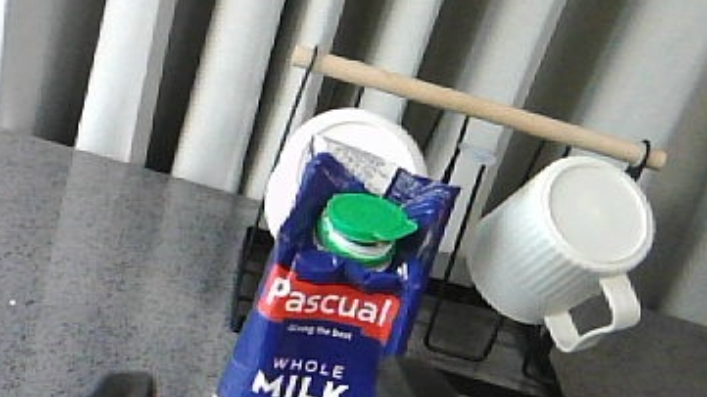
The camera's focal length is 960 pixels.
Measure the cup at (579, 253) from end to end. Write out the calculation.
Physical size ≈ 11.6 cm
Endpoints: (505, 314), (646, 200)
Size in pixels = √((646 − 505)² + (314 − 200)²) = 181 px
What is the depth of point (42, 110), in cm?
81.0
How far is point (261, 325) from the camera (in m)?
0.350
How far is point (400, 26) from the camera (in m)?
0.746
